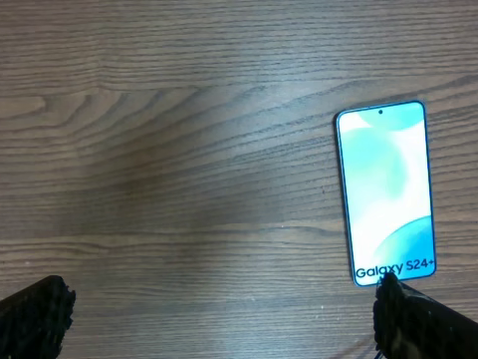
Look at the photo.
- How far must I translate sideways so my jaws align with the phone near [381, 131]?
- right by 13.1 centimeters
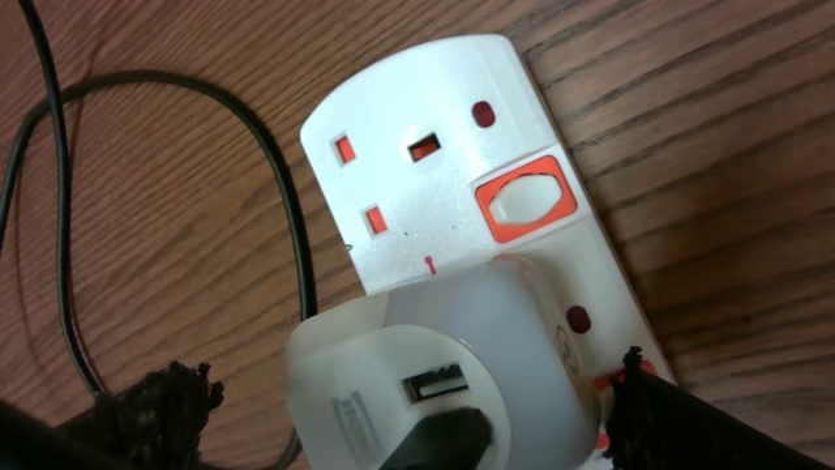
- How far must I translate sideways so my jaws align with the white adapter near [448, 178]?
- right by 0.9 centimeters
